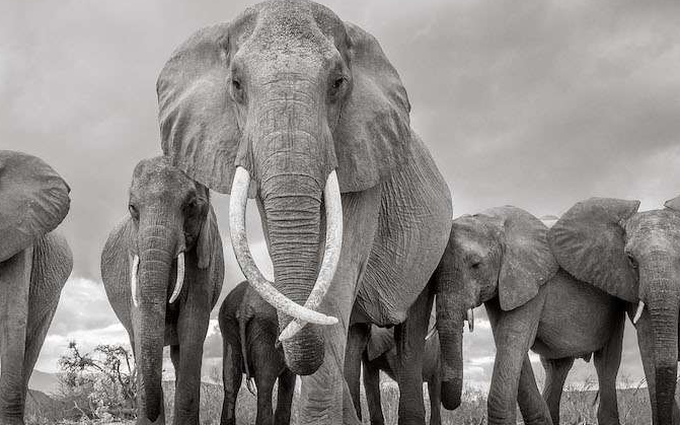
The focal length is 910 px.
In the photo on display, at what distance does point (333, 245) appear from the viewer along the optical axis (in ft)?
23.0

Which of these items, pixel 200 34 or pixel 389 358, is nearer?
pixel 200 34

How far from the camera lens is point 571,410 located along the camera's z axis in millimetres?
23239

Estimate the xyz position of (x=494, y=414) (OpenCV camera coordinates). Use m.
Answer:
(1.72, 2.25, 10.22)

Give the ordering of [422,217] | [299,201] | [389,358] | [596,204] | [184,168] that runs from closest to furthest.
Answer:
[299,201] < [184,168] < [422,217] < [596,204] < [389,358]

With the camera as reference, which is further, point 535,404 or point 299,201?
point 535,404

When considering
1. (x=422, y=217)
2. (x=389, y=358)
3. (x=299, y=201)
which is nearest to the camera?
(x=299, y=201)

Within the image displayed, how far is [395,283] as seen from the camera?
31.8 ft

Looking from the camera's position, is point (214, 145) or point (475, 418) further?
point (475, 418)

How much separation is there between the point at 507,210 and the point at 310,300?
6.41 m

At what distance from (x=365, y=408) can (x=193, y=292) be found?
1506cm

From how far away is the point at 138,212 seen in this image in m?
9.88

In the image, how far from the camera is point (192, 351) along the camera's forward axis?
34.1 feet

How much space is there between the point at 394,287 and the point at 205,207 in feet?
7.80

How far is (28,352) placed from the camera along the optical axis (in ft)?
41.7

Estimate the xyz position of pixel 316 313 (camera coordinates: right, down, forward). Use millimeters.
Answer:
(-164, 706, 6351)

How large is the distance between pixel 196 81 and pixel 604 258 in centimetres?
586

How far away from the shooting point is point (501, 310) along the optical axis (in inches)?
443

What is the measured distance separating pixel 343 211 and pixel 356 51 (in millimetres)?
1518

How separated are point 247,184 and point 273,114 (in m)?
0.69

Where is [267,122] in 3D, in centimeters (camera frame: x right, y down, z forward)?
(-57, -70, 701)

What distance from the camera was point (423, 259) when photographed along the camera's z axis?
9924mm

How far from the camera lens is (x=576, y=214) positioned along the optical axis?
11987mm
